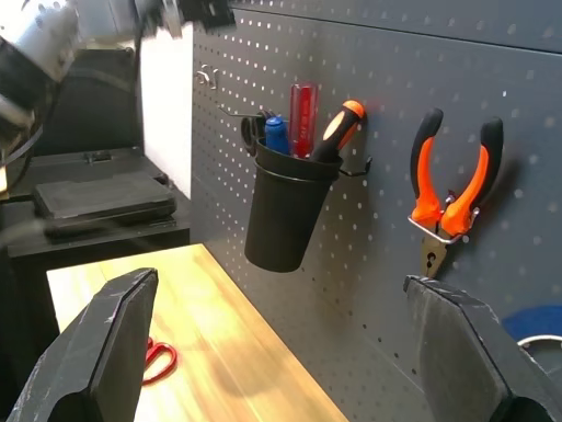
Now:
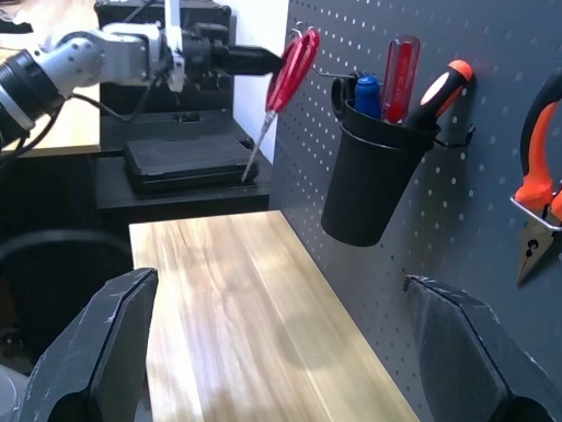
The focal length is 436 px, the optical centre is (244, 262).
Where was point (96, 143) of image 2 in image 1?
[4, 189]
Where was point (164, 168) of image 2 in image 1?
[79, 210]
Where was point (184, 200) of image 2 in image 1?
[103, 240]
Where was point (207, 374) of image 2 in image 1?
[146, 416]
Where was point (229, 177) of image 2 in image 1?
[147, 214]
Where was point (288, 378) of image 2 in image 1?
[228, 408]
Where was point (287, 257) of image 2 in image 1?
[214, 288]
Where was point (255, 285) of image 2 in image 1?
[186, 320]
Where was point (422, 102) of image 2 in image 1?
[324, 138]
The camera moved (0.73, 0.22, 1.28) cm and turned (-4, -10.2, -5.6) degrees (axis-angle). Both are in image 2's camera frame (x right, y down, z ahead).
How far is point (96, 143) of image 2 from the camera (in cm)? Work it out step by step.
Match in image 1: (4, 189)
Lens distortion: small
Without the rotation = (4, 189) rotated by (4, 10.2, 5.6) degrees = (103, 146)
Parallax in x = 103 - 96 = 7 px, too small to triangulate
Depth by eye ≈ 76.8 cm
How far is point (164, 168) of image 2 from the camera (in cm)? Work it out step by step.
Match in image 1: (79, 210)
Lens distortion: small
Without the rotation = (79, 210) rotated by (4, 10.2, 5.6) degrees = (168, 170)
Parallax in x = 168 - 164 = 4 px, too small to triangulate
Depth by eye ≈ 109.2 cm
